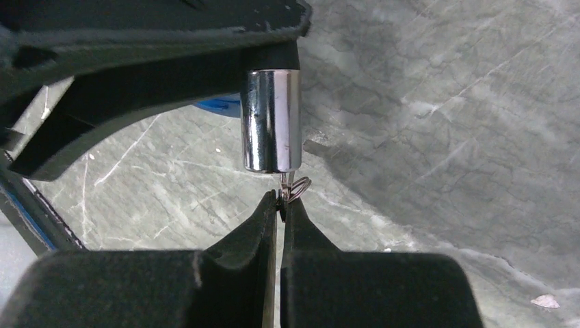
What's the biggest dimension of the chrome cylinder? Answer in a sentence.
It comes to about 3.9 centimetres.
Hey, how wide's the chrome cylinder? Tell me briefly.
The chrome cylinder: about 2.3 centimetres.
